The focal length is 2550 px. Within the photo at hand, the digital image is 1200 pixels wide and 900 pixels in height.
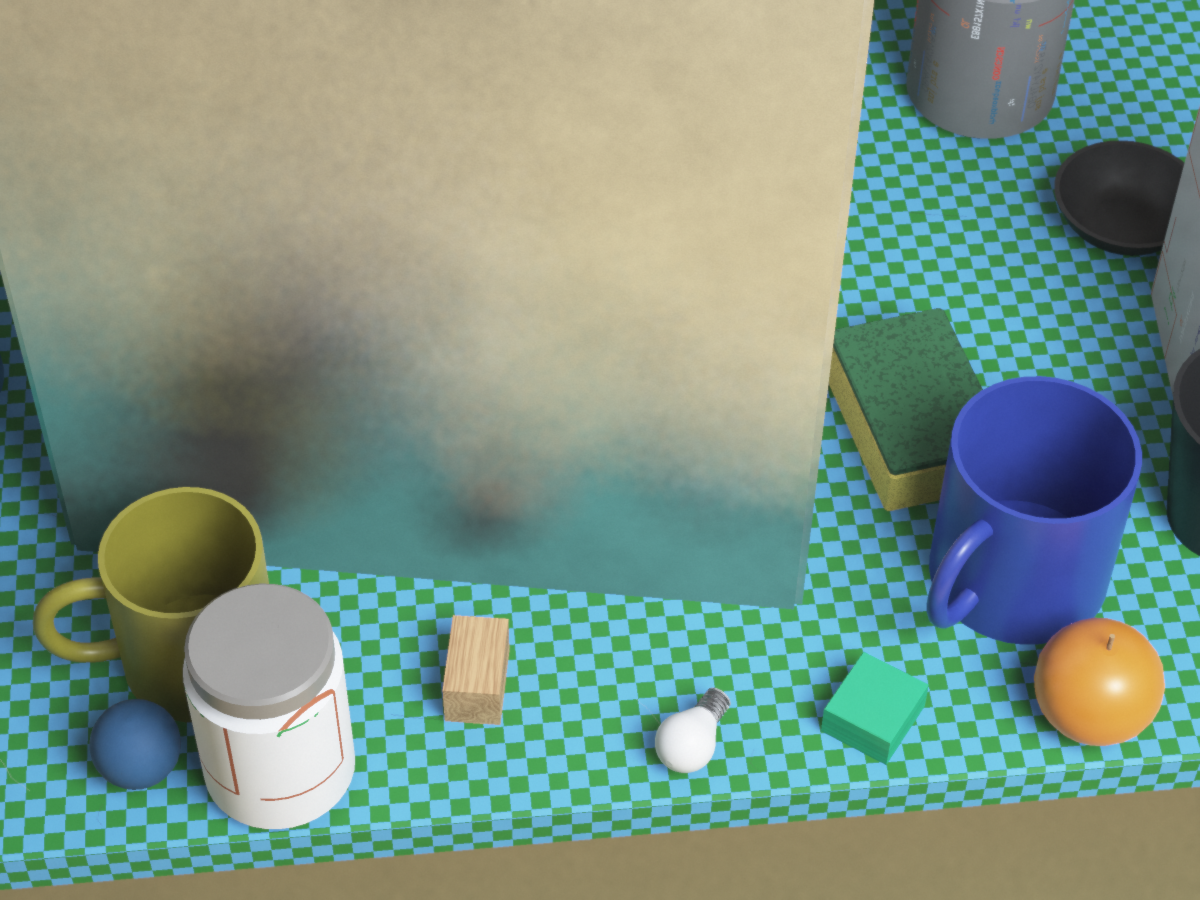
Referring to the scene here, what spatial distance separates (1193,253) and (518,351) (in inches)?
15.47

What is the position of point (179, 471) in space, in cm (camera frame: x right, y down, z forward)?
(-20.6, 1.1, 124.8)

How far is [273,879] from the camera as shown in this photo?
189.8 centimetres

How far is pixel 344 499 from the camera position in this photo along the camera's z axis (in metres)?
1.25

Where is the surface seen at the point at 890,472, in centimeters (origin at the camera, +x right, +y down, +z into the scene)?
(14.8, 1.2, 130.2)

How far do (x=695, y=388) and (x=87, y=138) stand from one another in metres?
0.29

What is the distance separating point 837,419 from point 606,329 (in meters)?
0.27

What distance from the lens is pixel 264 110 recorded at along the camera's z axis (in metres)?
1.05

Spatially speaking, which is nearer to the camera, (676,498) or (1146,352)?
(676,498)

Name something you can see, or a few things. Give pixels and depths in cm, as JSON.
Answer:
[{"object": "ball", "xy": [135, 744], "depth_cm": 118.9}, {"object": "block", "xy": [874, 708], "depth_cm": 122.7}]

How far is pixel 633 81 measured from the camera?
40.11 inches

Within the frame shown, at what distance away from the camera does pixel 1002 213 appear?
146.4 centimetres

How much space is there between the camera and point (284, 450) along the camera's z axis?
122.7 centimetres

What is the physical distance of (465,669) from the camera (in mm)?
1231

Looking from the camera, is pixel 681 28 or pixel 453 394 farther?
pixel 453 394

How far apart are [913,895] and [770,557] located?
71.1cm

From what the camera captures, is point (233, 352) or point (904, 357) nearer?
point (233, 352)

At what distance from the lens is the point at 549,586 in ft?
4.24
